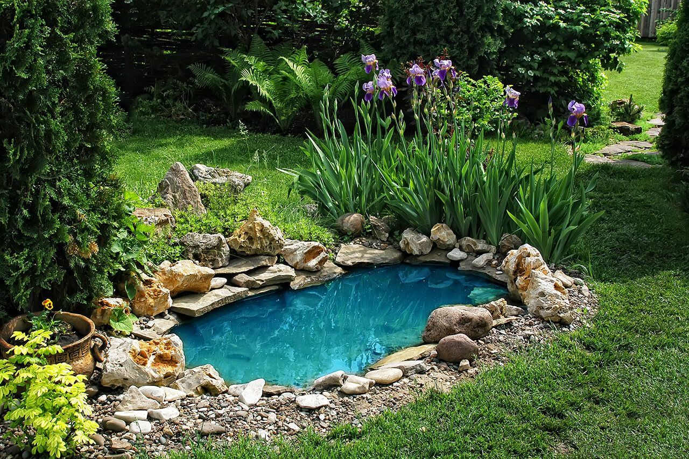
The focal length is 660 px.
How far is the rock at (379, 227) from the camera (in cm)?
598.4
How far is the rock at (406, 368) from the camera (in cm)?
382.8
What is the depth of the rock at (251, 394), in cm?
358.8
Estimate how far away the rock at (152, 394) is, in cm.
349.8
